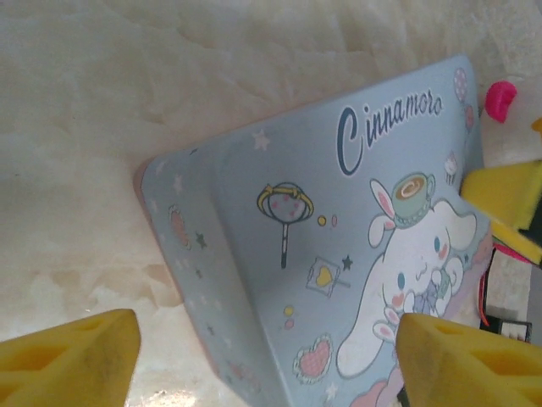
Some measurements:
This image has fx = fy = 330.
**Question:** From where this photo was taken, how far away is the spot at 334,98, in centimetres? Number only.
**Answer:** 11.4

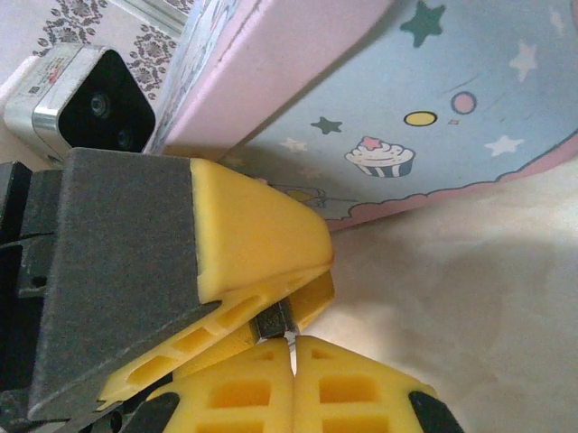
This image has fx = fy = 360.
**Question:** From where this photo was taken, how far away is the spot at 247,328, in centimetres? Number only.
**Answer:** 9.7

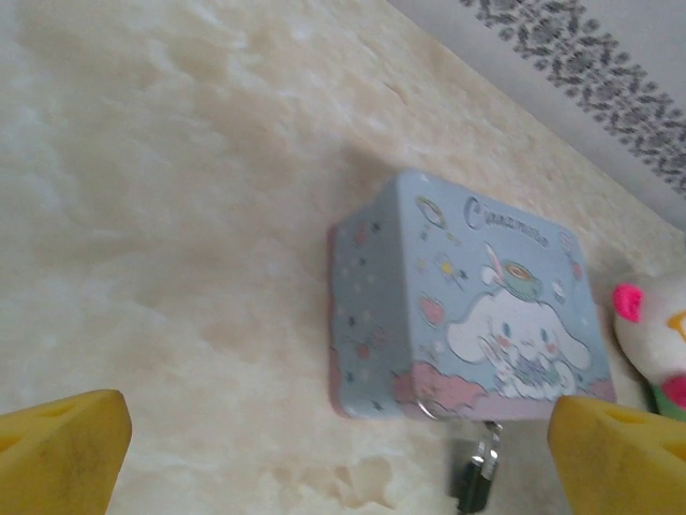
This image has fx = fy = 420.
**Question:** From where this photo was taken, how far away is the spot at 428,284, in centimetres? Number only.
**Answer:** 20.7

